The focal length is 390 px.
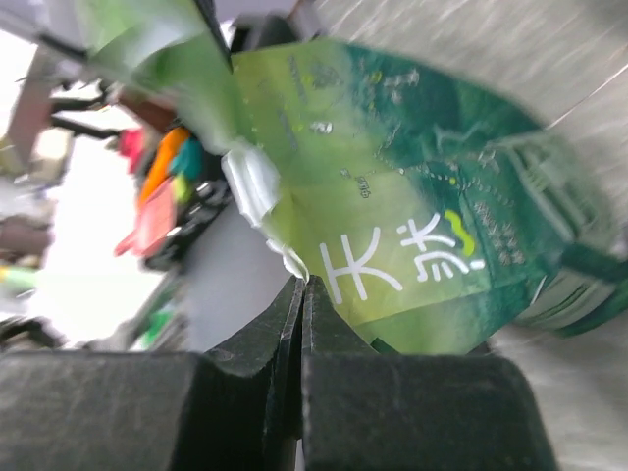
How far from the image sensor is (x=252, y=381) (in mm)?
43

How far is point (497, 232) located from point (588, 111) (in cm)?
16.1

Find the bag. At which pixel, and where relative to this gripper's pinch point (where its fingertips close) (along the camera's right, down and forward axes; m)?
(412, 217), offset (0.048, -0.026, 0.029)

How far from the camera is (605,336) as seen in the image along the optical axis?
0.228 m

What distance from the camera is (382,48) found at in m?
0.468

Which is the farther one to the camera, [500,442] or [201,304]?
[201,304]

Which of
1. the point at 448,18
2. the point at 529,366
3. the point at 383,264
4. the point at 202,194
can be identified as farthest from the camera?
the point at 202,194

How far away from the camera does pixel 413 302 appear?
0.519 feet

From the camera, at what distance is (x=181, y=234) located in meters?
0.719

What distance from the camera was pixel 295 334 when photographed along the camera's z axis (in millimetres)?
88

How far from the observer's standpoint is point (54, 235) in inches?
88.67

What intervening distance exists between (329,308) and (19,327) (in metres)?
1.099

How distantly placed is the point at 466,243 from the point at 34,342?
1067 mm

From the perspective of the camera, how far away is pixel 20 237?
212.2 cm

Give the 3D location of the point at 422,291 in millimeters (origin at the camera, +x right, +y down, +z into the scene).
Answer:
(42, 24, 161)

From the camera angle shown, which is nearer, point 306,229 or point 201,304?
point 306,229

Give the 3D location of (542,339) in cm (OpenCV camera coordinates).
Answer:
(14.7, 7.0, 25.5)

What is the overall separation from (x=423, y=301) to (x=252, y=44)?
0.375m
